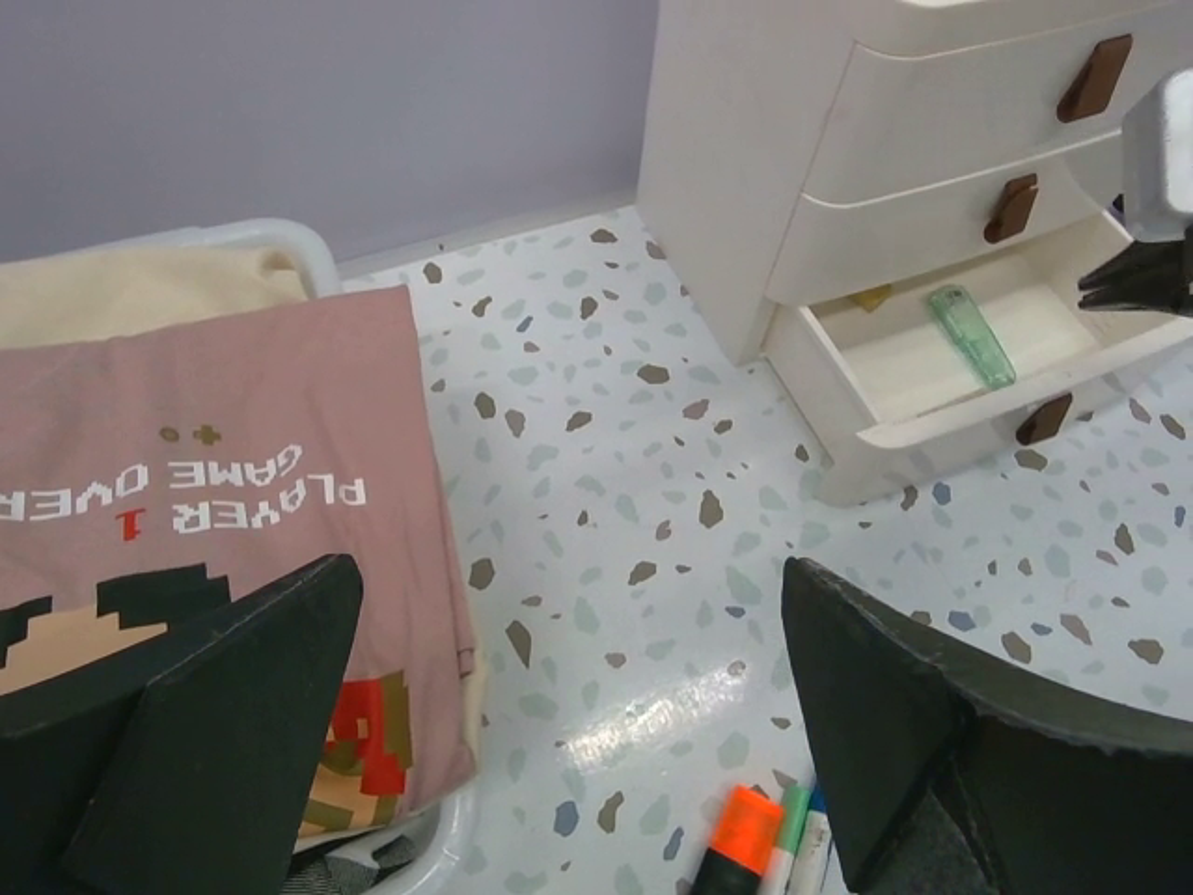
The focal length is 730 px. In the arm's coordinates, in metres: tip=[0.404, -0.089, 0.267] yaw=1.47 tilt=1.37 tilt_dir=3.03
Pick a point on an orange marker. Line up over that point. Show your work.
Orange marker: pixel (735, 862)
Spot straight below the gripper: (571, 754)
Error right in the image ~ 0.077 m
Error up in the image ~ -0.049 m
Image right, in the arm's axes = (cos(yaw), sin(yaw)) = (cos(1.47), sin(1.47)) = (0.101, 0.995)
Image up, in the arm's axes = (-sin(yaw), cos(yaw)) = (-0.995, 0.101)
Move = error right * image right + error up * image up = 0.077 * (0.101, 0.995) + (-0.049) * (-0.995, 0.101) = (0.057, 0.072) m
New position = tip + move = (0.404, -0.089) + (0.057, 0.072) = (0.461, -0.017) m
Distance to move = sqrt(0.057**2 + 0.072**2) = 0.092 m
Lined up to begin with (within 0.02 m)? 0.092 >= 0.02, so no
